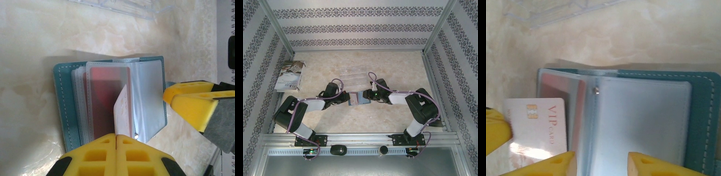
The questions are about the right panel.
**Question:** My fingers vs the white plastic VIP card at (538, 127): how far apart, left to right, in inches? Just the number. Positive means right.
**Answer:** -2.0

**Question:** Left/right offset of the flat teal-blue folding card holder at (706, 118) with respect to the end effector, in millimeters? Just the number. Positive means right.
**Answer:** 49

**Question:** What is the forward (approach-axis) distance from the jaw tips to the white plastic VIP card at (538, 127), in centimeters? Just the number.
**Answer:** 5.0

